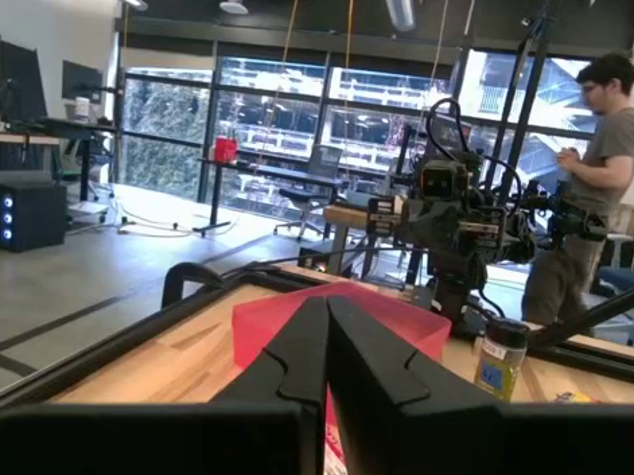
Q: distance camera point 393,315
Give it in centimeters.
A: 65.8 cm
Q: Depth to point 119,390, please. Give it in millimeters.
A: 421 mm
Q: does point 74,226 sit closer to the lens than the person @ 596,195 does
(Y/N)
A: N
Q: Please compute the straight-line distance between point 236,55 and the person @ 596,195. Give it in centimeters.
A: 398.9 cm
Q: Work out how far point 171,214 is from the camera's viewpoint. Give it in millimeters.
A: 4673 mm
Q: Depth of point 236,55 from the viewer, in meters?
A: 4.789 m
